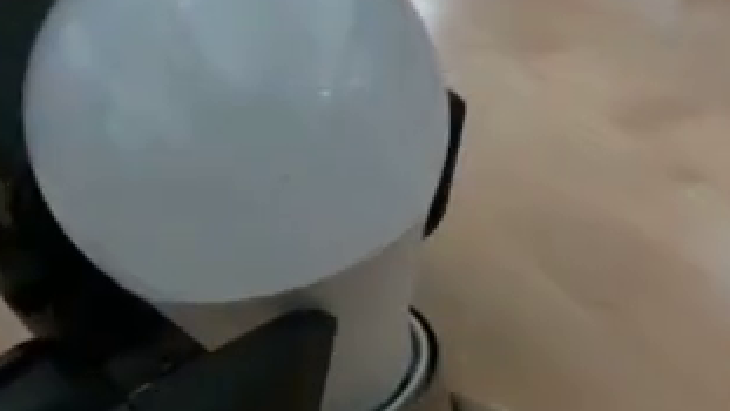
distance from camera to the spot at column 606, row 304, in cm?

25.3 cm

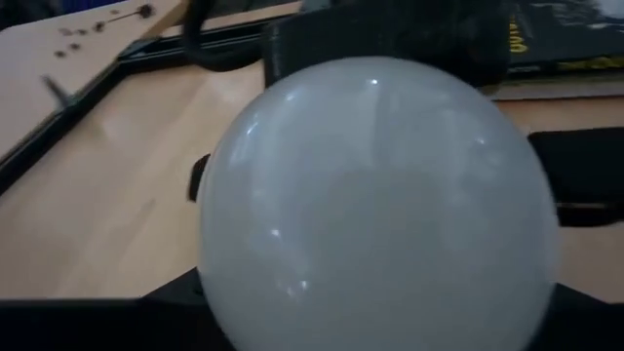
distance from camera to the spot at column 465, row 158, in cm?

5.7 cm

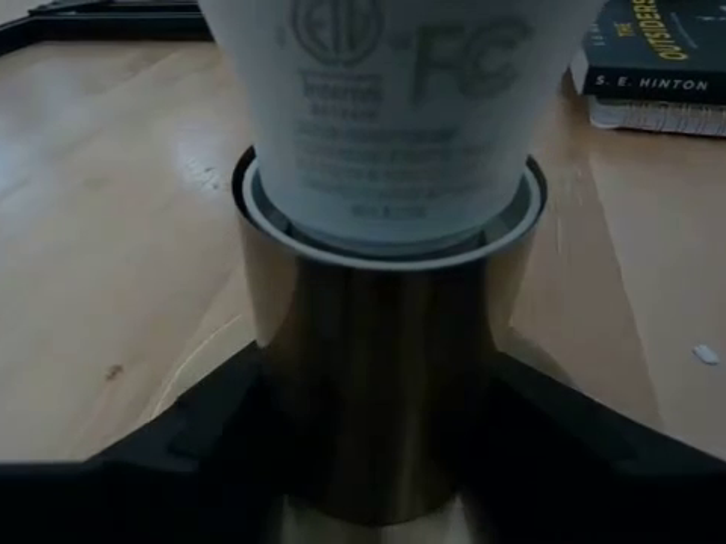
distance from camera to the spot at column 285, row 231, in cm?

6.2 cm

